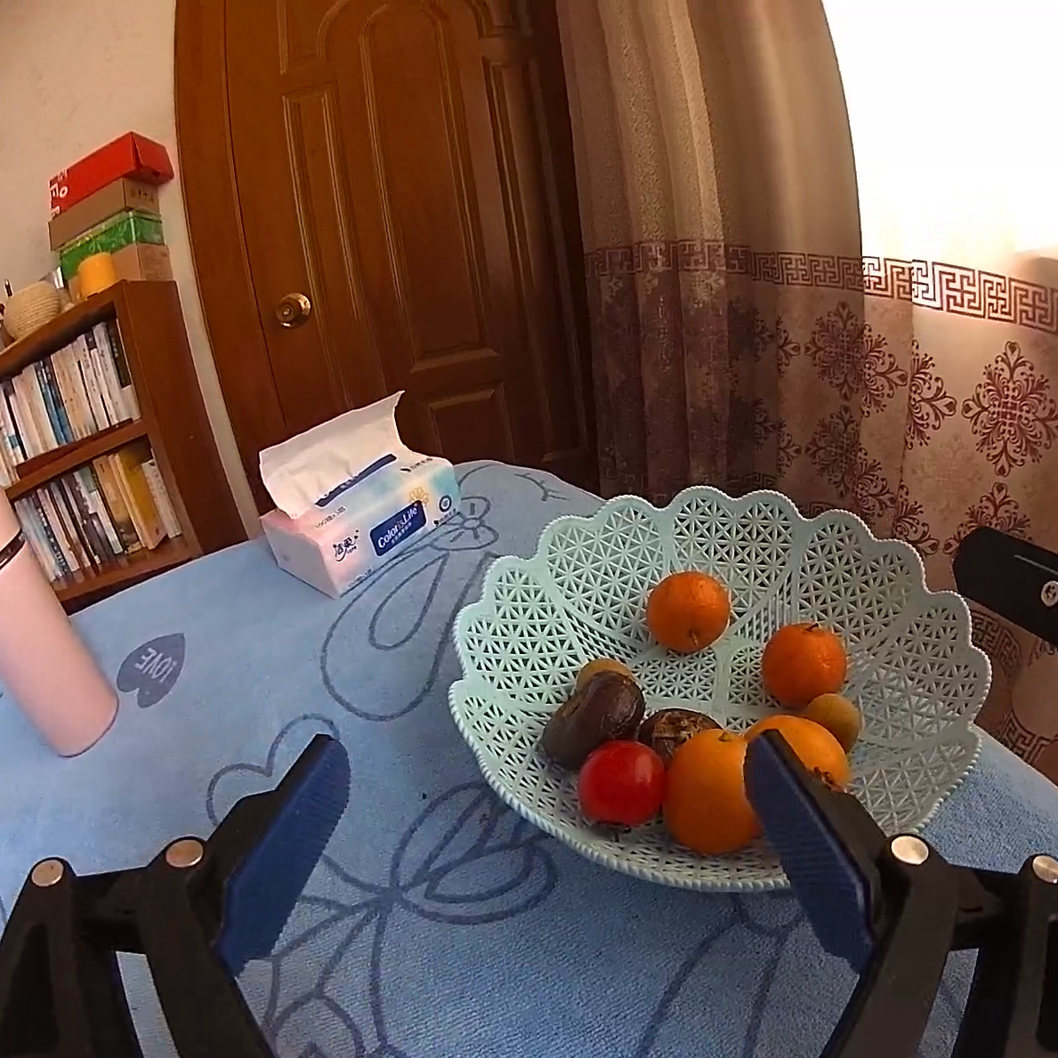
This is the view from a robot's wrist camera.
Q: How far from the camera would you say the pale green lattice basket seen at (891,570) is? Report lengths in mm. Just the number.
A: 227
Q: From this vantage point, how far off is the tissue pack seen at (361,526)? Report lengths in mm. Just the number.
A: 348
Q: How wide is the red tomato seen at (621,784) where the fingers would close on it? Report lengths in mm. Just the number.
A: 28
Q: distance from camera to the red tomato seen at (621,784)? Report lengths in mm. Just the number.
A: 160
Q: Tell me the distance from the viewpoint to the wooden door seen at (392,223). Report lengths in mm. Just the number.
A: 897
